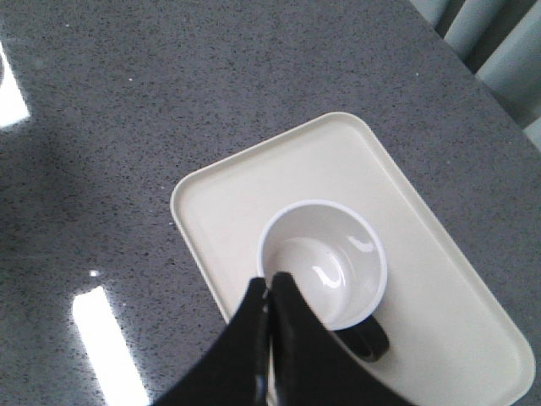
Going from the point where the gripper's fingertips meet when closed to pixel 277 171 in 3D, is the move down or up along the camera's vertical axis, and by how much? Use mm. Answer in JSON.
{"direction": "up", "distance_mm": 54}

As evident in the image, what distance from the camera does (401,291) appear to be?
1.261 feet

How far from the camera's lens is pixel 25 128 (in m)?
0.419

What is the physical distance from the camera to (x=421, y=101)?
1.563 ft

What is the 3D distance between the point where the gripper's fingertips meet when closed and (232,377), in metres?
0.049

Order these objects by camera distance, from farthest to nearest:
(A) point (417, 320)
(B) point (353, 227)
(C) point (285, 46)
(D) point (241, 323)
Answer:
(C) point (285, 46) > (A) point (417, 320) > (B) point (353, 227) > (D) point (241, 323)

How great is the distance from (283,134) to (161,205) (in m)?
0.141

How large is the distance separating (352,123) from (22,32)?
0.378 meters

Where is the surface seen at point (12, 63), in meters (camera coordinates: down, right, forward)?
(-0.138, -0.273, 0.448)

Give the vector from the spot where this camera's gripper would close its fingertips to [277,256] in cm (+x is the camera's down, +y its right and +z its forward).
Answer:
(2.5, 0.6, 25.3)

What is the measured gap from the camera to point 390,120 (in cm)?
46.2

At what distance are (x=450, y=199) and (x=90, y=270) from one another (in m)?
0.355

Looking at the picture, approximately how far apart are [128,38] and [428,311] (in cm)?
42.4

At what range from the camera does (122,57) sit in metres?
0.463

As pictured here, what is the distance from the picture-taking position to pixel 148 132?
1.411ft

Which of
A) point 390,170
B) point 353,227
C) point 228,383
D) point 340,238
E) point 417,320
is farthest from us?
point 390,170

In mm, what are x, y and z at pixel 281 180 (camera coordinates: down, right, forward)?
(-13, 13, 419)

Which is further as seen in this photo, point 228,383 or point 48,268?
point 48,268

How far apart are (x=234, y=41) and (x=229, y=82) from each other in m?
0.058

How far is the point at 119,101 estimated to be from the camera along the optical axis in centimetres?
44.1

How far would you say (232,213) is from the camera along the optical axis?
400mm

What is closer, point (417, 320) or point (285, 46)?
point (417, 320)

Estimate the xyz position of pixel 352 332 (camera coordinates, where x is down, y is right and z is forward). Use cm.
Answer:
(11.0, 6.7, 33.0)

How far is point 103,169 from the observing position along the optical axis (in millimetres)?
410

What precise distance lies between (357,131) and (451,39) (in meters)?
0.183

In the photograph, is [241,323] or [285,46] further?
[285,46]

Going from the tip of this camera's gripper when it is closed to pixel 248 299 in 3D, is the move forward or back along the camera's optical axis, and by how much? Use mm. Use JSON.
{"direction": "back", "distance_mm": 19}
